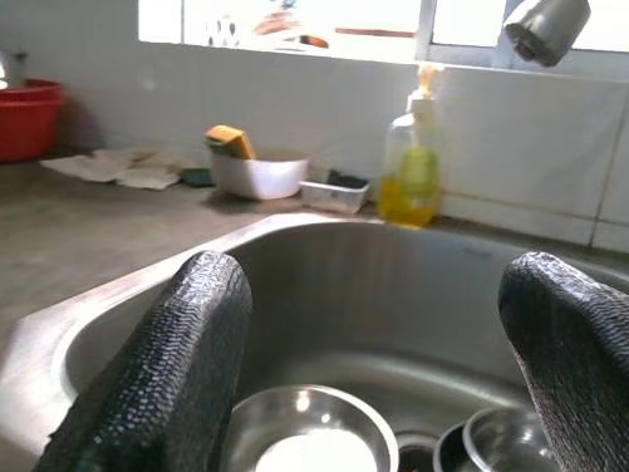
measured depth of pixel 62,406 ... 9.7in
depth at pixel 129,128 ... 33.9in
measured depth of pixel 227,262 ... 3.7in
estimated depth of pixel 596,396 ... 2.7in
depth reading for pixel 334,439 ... 20.0in
